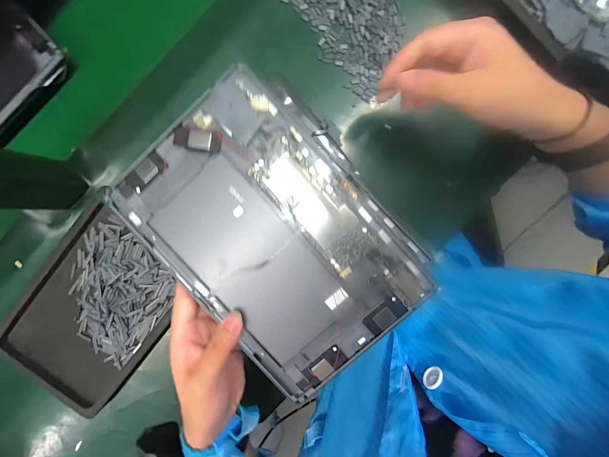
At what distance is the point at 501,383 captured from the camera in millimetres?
213

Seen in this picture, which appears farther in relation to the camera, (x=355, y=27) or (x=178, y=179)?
(x=355, y=27)

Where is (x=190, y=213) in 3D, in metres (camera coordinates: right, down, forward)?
(-0.101, -0.013, 0.257)

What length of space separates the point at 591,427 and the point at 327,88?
0.356 m

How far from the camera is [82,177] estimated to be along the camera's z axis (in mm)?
338

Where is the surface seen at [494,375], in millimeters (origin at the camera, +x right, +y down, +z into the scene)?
(146, 112, 221)

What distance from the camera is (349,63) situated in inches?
13.21

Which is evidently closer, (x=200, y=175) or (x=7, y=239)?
(x=200, y=175)

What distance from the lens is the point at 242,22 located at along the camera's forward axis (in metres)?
0.329

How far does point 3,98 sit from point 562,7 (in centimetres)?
63.6

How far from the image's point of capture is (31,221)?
36.0 cm

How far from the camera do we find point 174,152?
0.247m

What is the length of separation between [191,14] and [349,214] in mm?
324

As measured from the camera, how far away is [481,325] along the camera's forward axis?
0.258 meters

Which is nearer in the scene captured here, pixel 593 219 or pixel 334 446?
pixel 334 446

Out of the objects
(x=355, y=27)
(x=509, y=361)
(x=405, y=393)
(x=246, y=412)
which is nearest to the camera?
(x=509, y=361)

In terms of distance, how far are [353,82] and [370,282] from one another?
0.234 m

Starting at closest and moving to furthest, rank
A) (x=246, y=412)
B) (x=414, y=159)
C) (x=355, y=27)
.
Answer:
(x=246, y=412)
(x=355, y=27)
(x=414, y=159)

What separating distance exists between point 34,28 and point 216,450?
0.475 m

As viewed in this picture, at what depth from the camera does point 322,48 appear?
1.097 feet

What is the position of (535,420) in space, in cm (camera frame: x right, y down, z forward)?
(14.5, 12.0, 18.1)

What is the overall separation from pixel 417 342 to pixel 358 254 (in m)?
0.121

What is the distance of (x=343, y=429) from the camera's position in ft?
0.852
